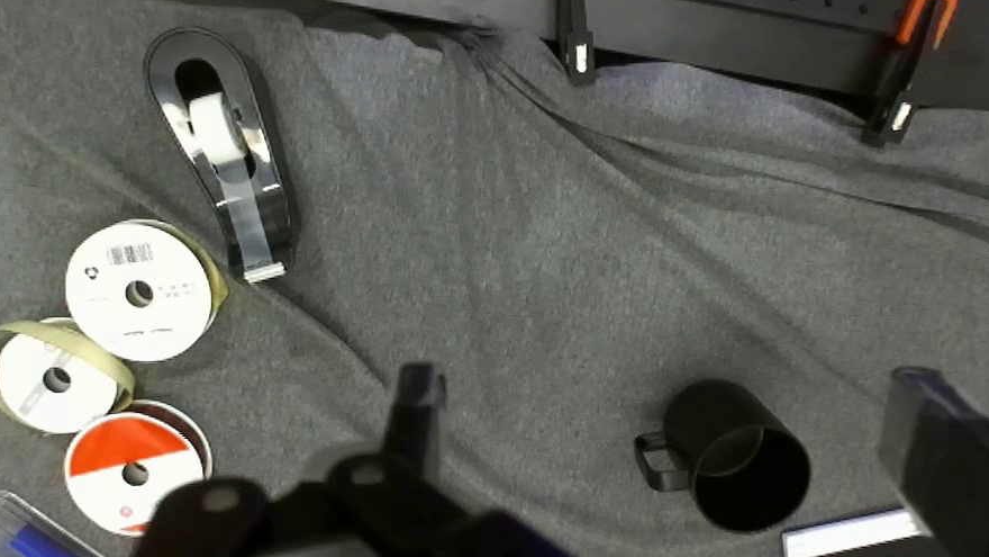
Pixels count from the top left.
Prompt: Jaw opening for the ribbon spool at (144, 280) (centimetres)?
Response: 10.2 centimetres

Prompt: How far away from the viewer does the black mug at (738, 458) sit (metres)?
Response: 0.629 metres

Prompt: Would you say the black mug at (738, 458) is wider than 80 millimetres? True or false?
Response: True

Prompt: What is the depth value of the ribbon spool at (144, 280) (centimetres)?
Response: 58.4 centimetres

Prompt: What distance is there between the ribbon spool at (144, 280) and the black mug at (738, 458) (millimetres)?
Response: 455 millimetres

